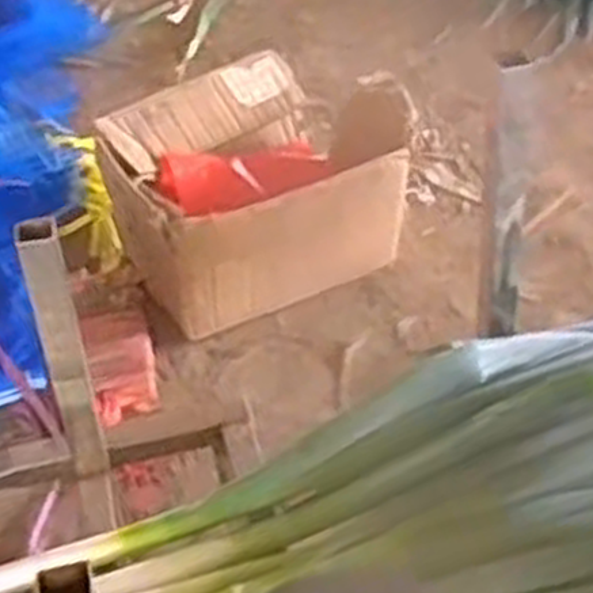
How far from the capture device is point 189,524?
2.742ft

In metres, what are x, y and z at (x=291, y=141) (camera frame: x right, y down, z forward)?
(-0.008, -0.214, 1.495)

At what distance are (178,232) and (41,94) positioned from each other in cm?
73.8

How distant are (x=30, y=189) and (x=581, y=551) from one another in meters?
0.989

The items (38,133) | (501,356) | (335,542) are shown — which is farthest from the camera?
(38,133)

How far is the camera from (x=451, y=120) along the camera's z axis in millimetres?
1650

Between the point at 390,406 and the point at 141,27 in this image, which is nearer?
the point at 390,406

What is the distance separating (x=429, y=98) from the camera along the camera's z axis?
5.638 ft

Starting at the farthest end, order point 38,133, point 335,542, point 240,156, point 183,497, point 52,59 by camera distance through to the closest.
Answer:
point 52,59, point 38,133, point 240,156, point 183,497, point 335,542

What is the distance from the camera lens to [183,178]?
1328mm

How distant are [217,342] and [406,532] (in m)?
0.548

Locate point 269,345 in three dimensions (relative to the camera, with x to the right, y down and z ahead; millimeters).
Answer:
(-32, 57, 1288)

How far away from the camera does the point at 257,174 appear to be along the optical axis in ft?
4.842

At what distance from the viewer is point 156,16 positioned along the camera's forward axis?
6.442 ft

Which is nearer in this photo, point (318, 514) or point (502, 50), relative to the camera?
point (318, 514)

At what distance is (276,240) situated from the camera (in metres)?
1.259

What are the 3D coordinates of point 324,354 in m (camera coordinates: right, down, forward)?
(0.033, 0.068, 1.287)

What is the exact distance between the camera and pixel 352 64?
1864 millimetres

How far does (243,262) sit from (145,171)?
177 mm

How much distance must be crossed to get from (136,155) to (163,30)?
0.662 metres

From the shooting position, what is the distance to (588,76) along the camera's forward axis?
5.754 ft

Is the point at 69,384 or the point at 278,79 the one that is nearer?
the point at 69,384

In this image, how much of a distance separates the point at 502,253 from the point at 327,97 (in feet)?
3.252
